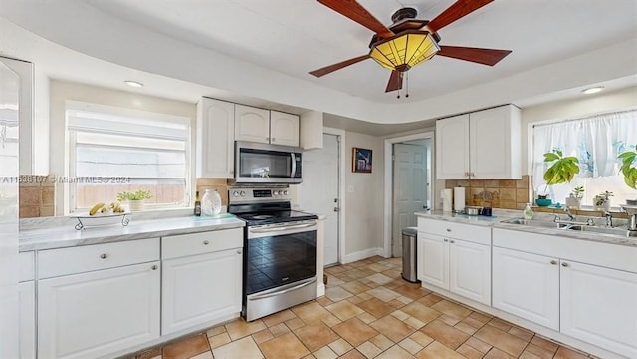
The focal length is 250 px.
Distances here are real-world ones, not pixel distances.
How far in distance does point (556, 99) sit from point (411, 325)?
2640mm

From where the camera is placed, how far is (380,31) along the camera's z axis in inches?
55.2

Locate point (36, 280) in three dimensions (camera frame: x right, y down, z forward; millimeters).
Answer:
(-1746, 625, 1542)

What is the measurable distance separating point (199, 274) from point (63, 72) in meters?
1.92

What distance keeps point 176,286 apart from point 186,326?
350 mm

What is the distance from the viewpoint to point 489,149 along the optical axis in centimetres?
279

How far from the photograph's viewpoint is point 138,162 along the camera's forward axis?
98.3 inches

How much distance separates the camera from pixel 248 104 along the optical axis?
8.64 ft

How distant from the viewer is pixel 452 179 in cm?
335

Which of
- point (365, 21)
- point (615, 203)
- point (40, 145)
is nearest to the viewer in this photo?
point (365, 21)

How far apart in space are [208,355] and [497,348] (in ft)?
7.34

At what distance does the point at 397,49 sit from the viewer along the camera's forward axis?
4.87 feet

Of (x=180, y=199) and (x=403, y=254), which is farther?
(x=403, y=254)

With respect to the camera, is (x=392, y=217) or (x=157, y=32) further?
(x=392, y=217)

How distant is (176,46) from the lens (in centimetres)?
202

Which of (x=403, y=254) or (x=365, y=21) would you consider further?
(x=403, y=254)

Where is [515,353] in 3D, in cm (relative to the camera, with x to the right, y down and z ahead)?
(151, 133, 191)

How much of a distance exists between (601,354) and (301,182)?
116 inches

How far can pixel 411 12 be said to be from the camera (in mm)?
1575

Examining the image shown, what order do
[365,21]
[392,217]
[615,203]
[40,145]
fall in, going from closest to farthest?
[365,21]
[40,145]
[615,203]
[392,217]

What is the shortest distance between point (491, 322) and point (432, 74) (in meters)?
2.47

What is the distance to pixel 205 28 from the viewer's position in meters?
1.84

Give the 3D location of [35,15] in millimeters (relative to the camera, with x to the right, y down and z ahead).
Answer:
(-1664, -962, 1464)
